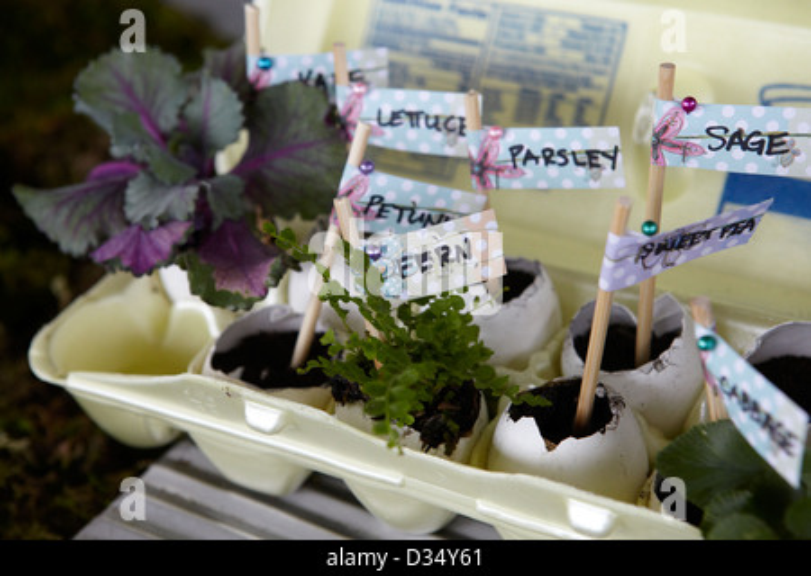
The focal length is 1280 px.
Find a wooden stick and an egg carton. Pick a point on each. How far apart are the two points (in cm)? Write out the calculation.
Wooden stick: at (656, 218), depth ≈ 35.5 cm
Egg carton: at (294, 438), depth ≈ 37.6 cm
Difference in the image plane ≈ 12.0 cm
Depth difference = 37.6 − 35.5 = 2.1 cm
Distance = √(difference in the image plane² + depth difference²) = √(12.0² + 2.1²) = 12.2 cm
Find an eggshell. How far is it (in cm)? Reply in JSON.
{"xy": [577, 454], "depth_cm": 34.5}
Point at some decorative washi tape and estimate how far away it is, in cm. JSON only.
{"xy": [674, 245], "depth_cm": 33.7}
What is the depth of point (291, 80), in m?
0.420
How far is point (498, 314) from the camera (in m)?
0.386
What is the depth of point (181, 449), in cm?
44.5
